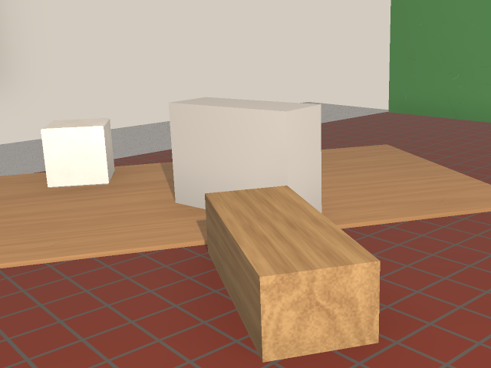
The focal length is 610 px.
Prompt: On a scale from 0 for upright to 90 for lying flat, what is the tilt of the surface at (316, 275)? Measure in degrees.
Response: 0 degrees

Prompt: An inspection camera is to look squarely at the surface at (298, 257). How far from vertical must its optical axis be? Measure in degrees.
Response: 0 degrees

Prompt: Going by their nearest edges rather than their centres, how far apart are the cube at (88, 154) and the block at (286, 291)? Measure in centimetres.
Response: 19.8 centimeters

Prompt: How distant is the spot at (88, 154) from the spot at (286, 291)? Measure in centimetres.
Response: 33.5 centimeters

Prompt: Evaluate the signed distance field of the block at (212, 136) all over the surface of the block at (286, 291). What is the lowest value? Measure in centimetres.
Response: 2.2 centimeters

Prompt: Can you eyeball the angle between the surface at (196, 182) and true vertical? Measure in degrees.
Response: 0 degrees

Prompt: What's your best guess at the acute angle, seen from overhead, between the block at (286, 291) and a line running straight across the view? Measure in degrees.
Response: 77 degrees

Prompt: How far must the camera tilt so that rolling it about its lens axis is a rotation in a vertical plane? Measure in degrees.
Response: 14 degrees

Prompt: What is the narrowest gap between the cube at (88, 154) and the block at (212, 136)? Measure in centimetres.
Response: 9.4 centimeters

